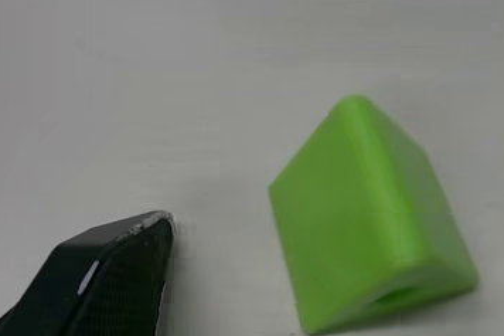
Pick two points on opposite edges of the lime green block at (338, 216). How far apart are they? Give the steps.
Actual size ~ 2.8 cm
Opposite edges: (279, 236), (439, 184)
Size in the image = sqrt((439 - 279)**2 + (236 - 184)**2) = 168 px
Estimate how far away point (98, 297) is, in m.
0.068
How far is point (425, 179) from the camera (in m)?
0.086
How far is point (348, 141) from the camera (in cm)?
8.1
